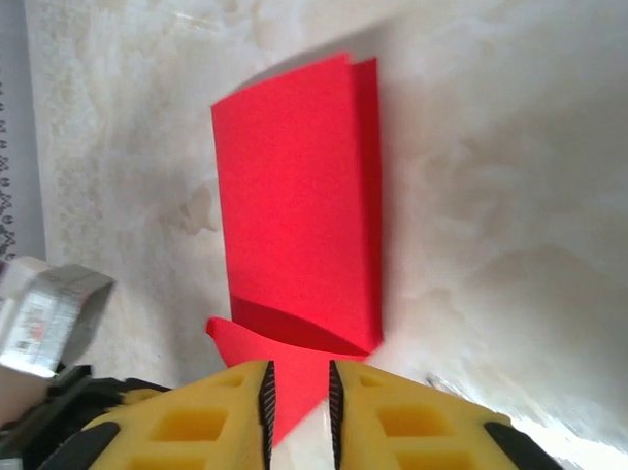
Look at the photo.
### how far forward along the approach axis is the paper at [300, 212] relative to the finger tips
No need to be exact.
3 inches

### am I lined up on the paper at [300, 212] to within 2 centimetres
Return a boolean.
True

